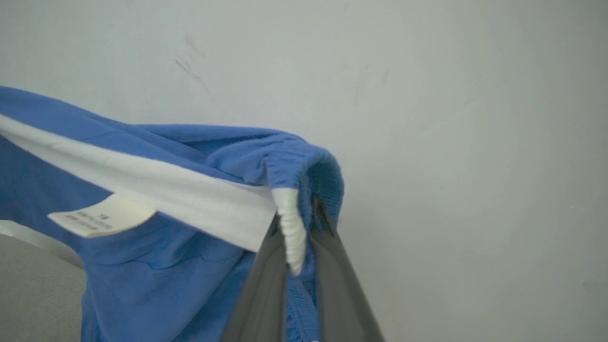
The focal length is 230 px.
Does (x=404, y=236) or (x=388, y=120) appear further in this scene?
(x=404, y=236)

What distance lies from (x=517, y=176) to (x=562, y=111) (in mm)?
66

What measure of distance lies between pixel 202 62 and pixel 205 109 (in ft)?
0.157

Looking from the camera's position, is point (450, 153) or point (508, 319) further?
point (508, 319)

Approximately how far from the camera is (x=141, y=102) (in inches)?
10.29

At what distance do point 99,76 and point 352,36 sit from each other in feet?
0.969

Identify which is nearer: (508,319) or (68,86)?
(508,319)

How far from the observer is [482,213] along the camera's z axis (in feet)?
0.677

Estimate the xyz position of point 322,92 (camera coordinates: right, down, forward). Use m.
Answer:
(0.019, -0.071, 0.217)

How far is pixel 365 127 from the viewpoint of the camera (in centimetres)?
21.2

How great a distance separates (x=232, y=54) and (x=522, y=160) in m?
0.286

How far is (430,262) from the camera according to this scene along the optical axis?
24.4 cm

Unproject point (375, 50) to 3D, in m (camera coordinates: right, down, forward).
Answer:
(0.066, -0.107, 0.208)

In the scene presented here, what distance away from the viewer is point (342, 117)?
21.5 cm

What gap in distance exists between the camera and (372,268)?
273 millimetres

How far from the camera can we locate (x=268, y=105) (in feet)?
0.754

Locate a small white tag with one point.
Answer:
(102, 215)

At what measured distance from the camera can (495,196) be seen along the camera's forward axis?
0.658 feet
